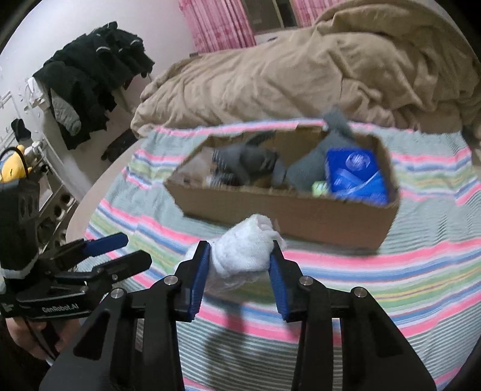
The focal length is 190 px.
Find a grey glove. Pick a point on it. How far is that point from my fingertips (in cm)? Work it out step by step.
Where the fingertips would meet: pixel (239, 249), depth ≈ 12.9 cm
Grey glove: pixel (246, 160), depth ≈ 19.4 cm
Forward = object depth - fingertip depth = 19.4 - 12.9 = 6.5 cm
Right of the fingertips ≈ 0.8 cm
Down from the fingertips ≈ -7.6 cm
Straight-line distance = √(forward² + right² + down²) = √(6.5² + 0.8² + (-7.6)²) = 10.0 cm
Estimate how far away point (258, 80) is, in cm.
36.8
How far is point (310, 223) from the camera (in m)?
0.157
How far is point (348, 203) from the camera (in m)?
0.121
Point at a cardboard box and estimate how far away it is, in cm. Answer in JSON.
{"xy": [358, 224], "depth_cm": 13.1}
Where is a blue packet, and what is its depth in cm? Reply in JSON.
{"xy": [353, 173], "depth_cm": 14.7}
